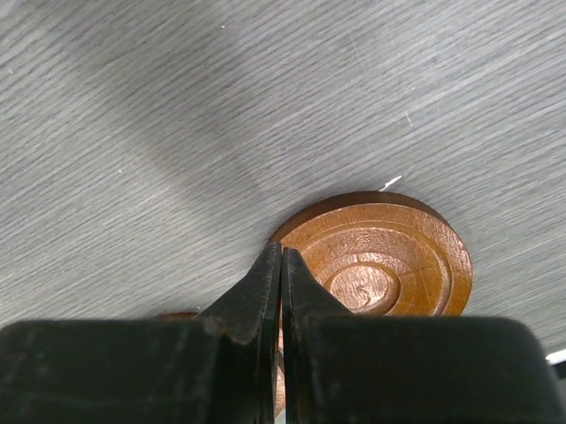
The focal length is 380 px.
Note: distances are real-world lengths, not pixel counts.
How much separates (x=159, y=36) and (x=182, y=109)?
0.03m

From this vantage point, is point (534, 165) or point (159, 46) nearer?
point (159, 46)

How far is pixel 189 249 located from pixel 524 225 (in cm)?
16.6

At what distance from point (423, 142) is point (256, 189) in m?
0.08

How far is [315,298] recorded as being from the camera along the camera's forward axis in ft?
0.31

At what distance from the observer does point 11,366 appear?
0.03 meters

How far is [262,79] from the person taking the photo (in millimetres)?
150

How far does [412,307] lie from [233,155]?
12.0 centimetres

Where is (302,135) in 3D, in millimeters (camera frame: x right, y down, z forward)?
(8, -32, 161)

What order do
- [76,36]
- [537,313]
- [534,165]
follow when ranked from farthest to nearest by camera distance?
[537,313], [534,165], [76,36]

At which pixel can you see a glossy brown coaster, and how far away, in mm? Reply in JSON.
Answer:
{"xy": [384, 263], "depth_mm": 183}

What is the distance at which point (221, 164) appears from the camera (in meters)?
0.17

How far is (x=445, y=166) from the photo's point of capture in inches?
6.66

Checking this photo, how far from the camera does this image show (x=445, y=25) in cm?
14.1

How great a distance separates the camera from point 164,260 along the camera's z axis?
191mm

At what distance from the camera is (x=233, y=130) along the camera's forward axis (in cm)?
15.9

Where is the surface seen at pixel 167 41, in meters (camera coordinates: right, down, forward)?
(-0.043, -0.064, 0.142)

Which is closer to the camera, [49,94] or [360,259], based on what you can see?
[49,94]
